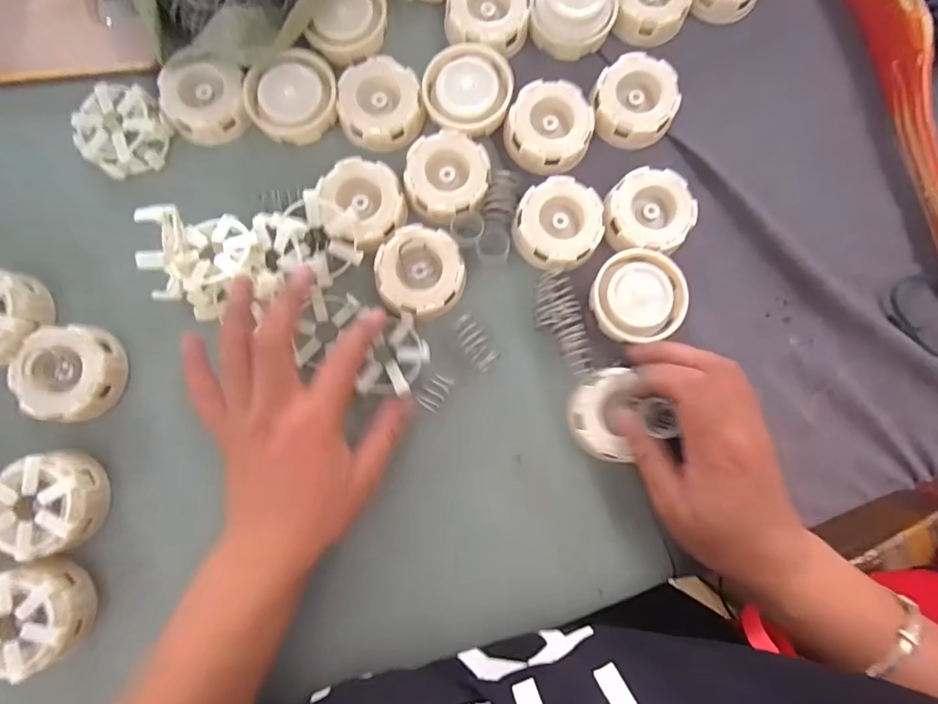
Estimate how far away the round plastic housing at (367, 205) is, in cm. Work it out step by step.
Edges: (338, 161), (391, 232)
Actual span ≈ 6.2 cm
Span in the image = √((391 − 338)² + (232 − 161)²) = 89 px
Focal length ≈ 460 px
Distance from the camera = focal length × actual span / span in the image = 460 × 6.2 / 89 = 32.0 cm
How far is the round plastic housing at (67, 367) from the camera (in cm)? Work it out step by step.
Edges: (6, 373), (129, 373)
Actual span ≈ 8.2 cm
Span in the image = 129 − 6 = 123 px
Distance from the camera = focal length × actual span / span in the image = 460 × 8.2 / 123 = 30.7 cm
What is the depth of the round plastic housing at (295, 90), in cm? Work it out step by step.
Edges: (294, 47), (294, 145)
Actual span ≈ 6.8 cm
Span in the image = 145 − 47 = 98 px
Distance from the camera = focal length × actual span / span in the image = 460 × 6.8 / 98 = 31.9 cm
